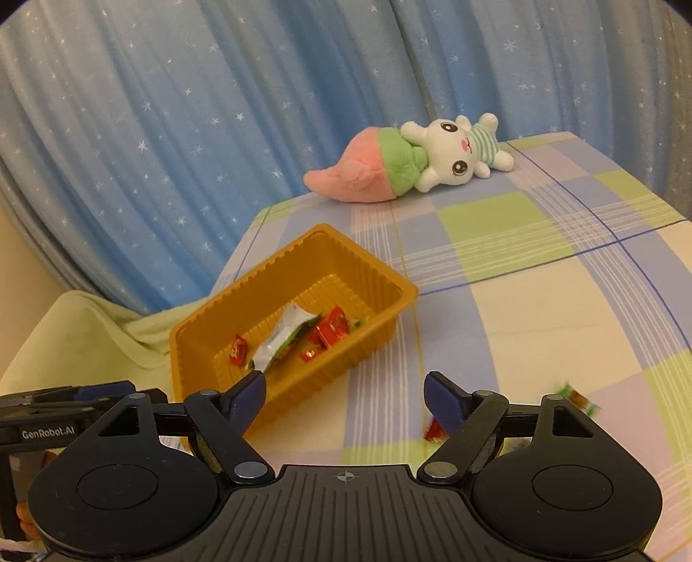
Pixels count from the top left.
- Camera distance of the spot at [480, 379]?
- 0.275 m.
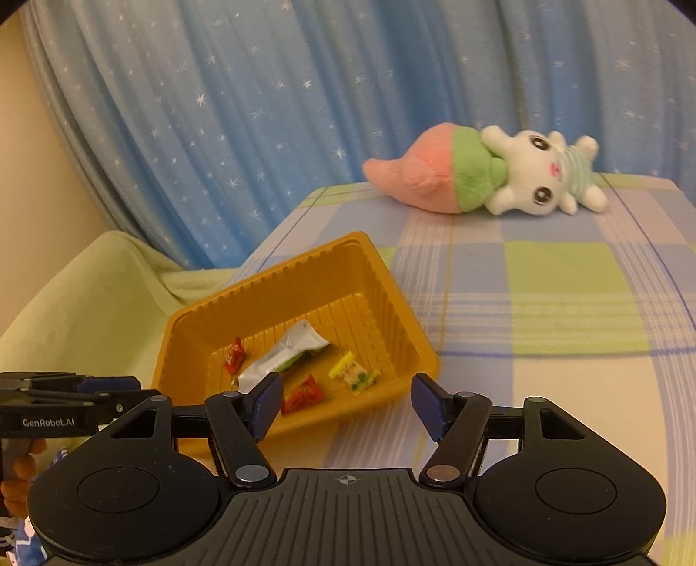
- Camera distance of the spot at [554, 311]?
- 0.281 m.
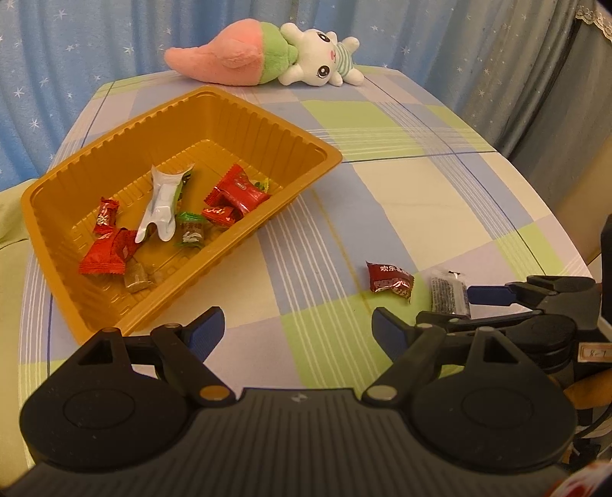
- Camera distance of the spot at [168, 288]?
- 0.163 m.
